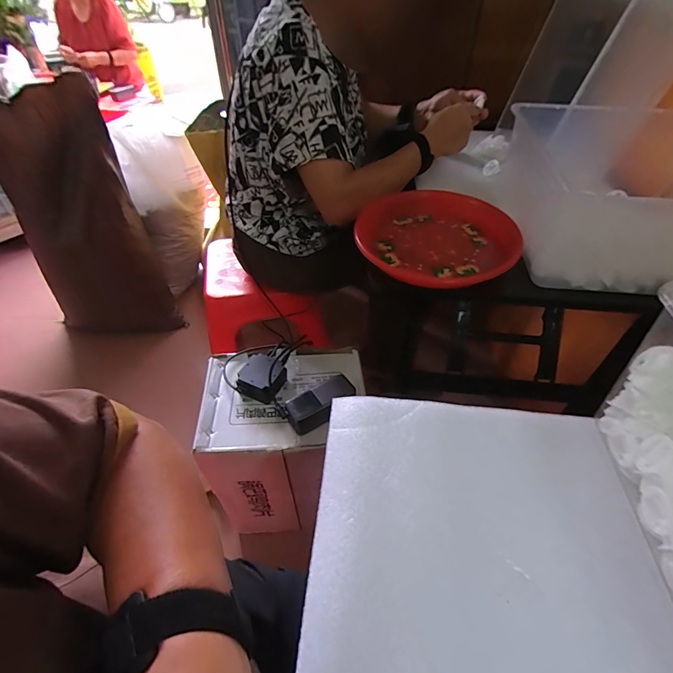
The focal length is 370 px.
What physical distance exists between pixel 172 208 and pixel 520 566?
1461 millimetres

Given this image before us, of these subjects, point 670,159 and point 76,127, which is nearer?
point 670,159

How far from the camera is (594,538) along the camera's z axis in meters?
0.288

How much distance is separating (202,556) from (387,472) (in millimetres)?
164

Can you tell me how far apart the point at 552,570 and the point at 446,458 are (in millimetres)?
105

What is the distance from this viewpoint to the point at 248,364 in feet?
2.483

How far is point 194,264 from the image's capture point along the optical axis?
1535 mm

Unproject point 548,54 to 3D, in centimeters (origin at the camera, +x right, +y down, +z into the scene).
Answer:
(44.3, -58.9, 78.4)

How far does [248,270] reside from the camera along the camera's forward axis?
90.8 centimetres

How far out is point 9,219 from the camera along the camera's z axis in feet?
5.274

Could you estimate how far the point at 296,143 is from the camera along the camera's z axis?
1.984ft

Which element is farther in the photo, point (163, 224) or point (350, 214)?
point (163, 224)

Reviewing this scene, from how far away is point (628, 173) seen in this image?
67.3 centimetres

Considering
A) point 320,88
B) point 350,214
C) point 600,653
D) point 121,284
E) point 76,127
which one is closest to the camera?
point 600,653

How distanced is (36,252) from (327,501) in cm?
138.2

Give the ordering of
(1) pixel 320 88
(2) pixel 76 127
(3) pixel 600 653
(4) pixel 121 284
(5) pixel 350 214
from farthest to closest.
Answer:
(4) pixel 121 284, (2) pixel 76 127, (5) pixel 350 214, (1) pixel 320 88, (3) pixel 600 653

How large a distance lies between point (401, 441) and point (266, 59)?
23.57 inches

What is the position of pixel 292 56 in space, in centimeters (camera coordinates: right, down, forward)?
(-6.7, -42.1, 56.3)

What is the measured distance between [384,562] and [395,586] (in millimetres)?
16

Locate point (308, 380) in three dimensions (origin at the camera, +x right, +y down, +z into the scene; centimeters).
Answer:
(-5.9, 9.3, 78.7)

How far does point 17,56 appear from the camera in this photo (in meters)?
1.709

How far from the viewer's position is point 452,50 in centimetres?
94.8

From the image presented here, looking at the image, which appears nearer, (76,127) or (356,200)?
(356,200)
